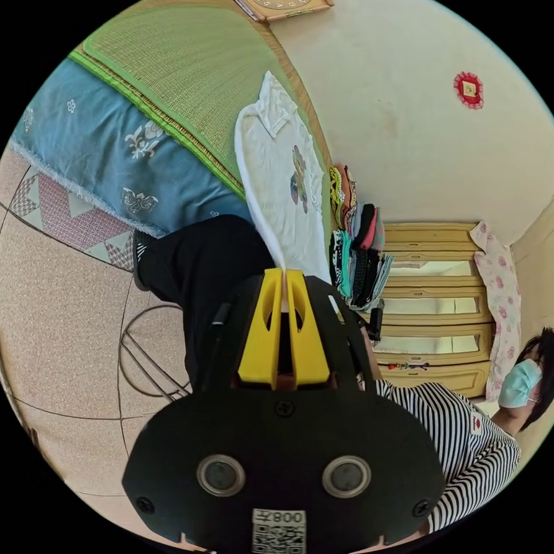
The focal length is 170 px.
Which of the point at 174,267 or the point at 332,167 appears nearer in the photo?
the point at 174,267

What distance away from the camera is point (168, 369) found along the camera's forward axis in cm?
66.7

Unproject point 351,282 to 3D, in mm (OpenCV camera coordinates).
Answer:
(557, 43, 1238)

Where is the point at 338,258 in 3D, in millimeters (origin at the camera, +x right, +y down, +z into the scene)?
(371, -111, 1005)

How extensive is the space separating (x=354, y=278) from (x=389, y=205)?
3.104 feet

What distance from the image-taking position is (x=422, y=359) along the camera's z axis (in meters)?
1.16

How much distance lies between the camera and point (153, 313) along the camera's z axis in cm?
63.3

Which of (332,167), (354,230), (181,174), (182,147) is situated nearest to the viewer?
(182,147)

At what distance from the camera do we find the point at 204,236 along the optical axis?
0.976 feet

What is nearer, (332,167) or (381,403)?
(381,403)

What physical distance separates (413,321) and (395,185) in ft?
4.19

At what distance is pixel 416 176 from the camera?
1029mm

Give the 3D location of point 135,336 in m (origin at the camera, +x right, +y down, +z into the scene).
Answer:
(-0.585, 0.240, 0.554)

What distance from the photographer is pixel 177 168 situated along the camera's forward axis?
22.0cm

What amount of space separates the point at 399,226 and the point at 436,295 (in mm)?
848

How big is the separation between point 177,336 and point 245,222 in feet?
2.27

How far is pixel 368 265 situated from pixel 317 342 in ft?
4.56

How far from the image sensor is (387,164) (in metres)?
1.04

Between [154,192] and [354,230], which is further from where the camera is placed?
[354,230]

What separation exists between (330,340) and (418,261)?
1953mm

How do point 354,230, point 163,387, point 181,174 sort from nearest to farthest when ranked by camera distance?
point 181,174, point 163,387, point 354,230

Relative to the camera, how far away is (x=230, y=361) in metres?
0.07

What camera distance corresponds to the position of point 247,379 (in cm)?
6.1
